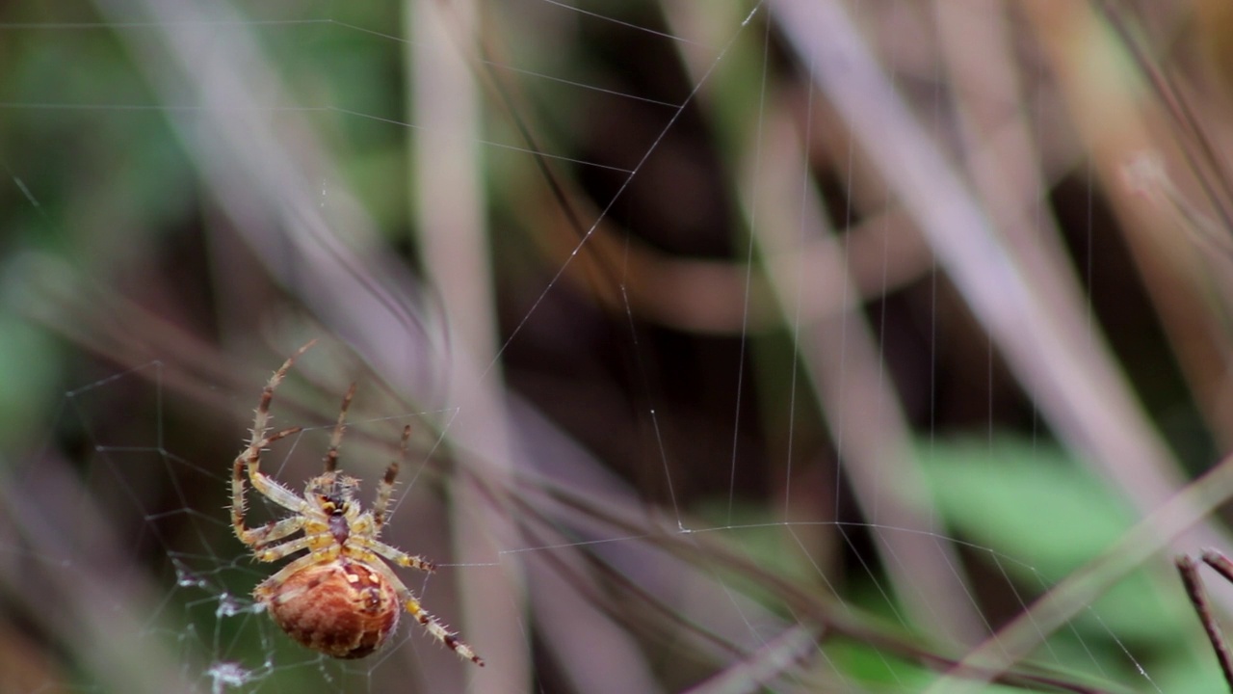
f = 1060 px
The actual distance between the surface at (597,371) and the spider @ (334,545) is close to 0.038 metres.
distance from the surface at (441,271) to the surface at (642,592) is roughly 0.040 metres
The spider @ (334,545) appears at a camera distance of 0.101 metres.
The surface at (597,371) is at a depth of 0.125 metres.
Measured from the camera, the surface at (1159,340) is 0.112 metres away.
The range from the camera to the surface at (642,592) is 0.113 metres.
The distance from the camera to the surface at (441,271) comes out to 0.109 metres.
